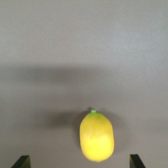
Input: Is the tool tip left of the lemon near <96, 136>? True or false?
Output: True.
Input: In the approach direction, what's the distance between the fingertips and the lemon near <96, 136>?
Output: Projected onto the approach axis, the distance from the fingertips to the lemon near <96, 136> comes to 9.8cm.
